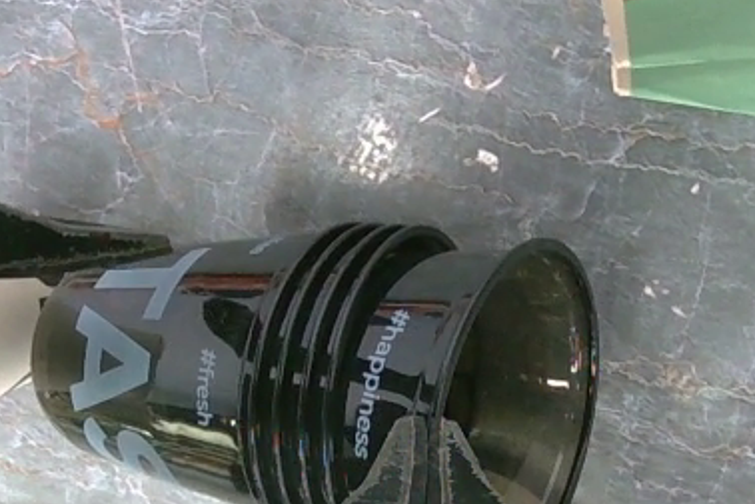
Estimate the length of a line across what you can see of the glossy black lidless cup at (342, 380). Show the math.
Real size ≈ 15.6 cm
Endpoints: (35, 385), (596, 376)
Apparent size = √((596 - 35)² + (385 - 376)²) = 561 px
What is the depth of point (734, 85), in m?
0.20
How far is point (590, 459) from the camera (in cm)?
25.1
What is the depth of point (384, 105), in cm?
24.9
